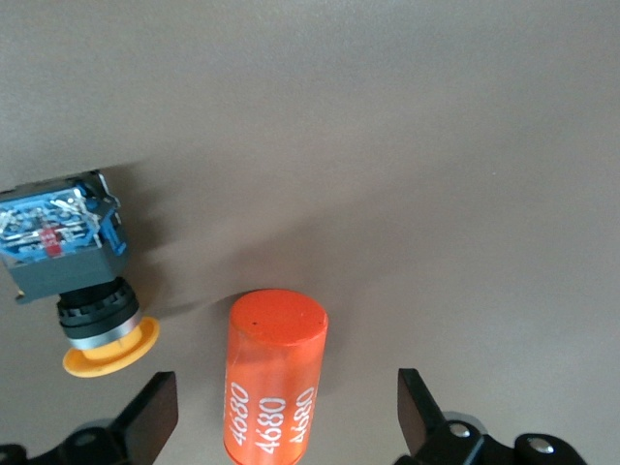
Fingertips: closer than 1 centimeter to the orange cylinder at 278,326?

no

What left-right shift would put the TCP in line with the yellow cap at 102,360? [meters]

0.077 meters to the left

